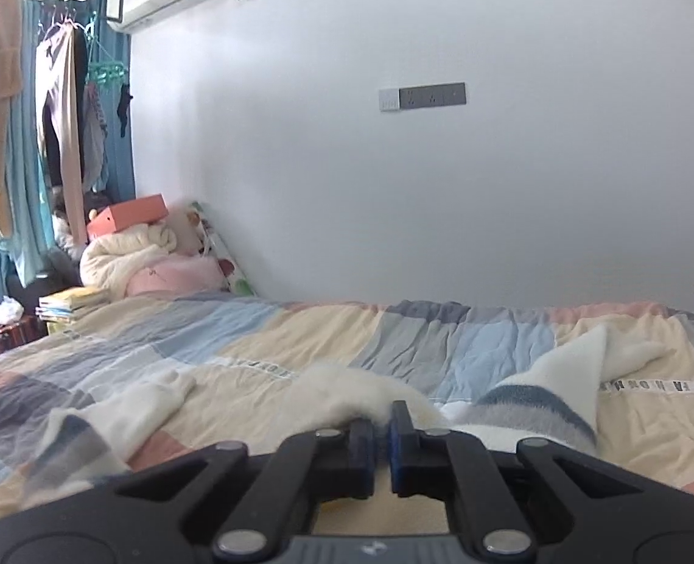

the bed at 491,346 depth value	2.2 ft
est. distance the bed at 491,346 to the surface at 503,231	3.6 ft
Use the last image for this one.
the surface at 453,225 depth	5.7 ft
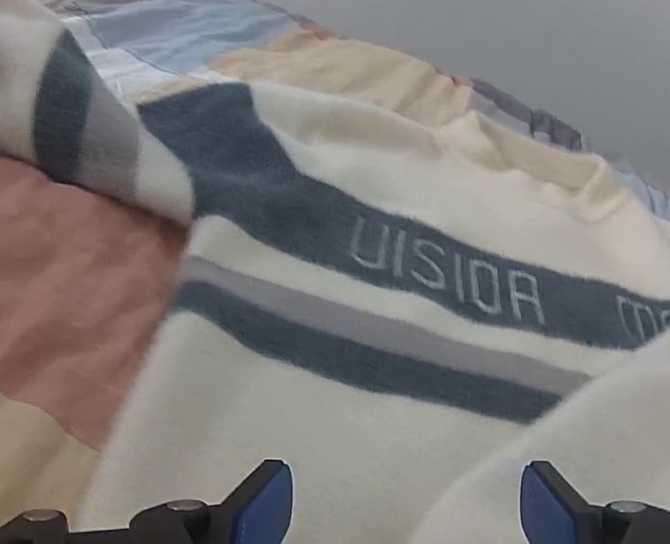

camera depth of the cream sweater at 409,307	1.2 ft
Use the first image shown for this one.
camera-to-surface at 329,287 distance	6.6 ft
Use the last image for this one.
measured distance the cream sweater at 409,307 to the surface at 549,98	4.8 ft
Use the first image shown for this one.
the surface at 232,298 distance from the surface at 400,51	4.0 ft
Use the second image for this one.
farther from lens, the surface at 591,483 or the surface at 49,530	the surface at 591,483
